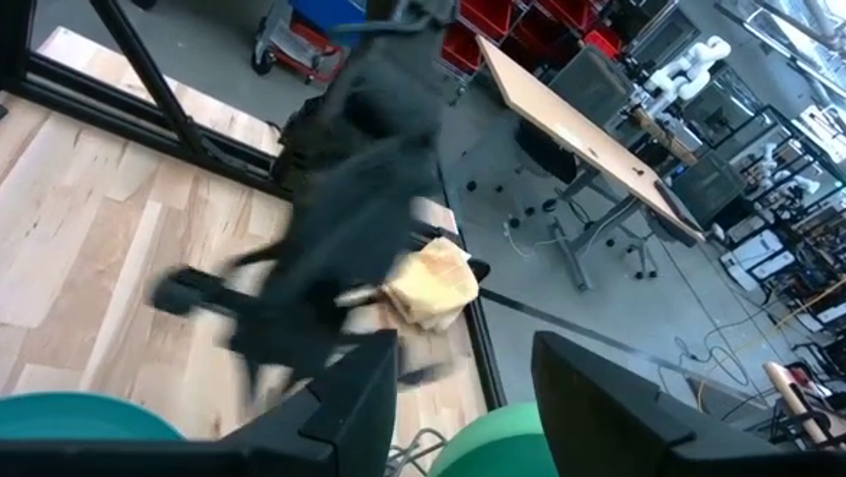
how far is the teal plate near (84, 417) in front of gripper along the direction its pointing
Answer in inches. 9.1
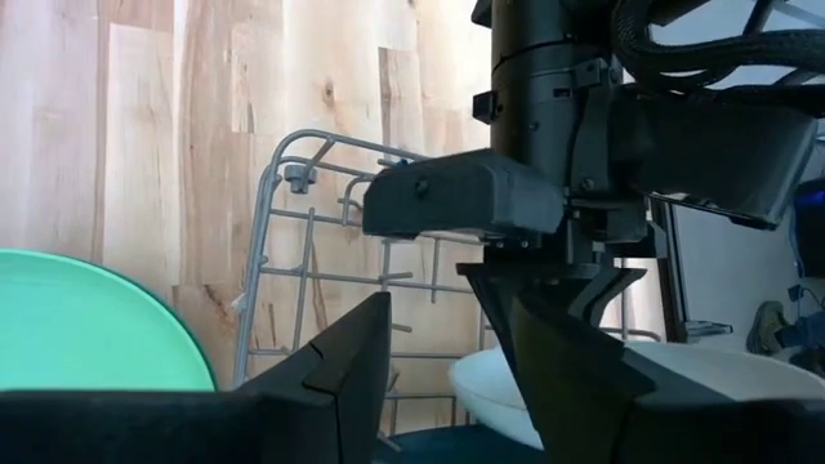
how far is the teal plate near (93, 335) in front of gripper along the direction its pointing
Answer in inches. 5.6
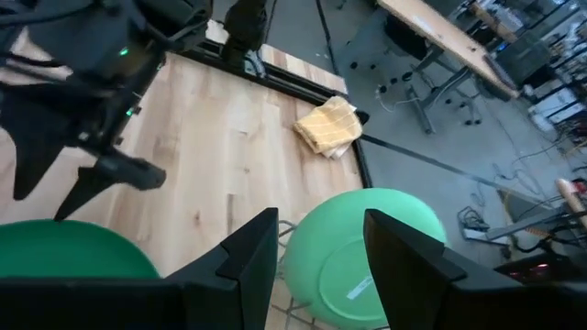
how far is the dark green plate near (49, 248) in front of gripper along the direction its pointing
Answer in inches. 7.7
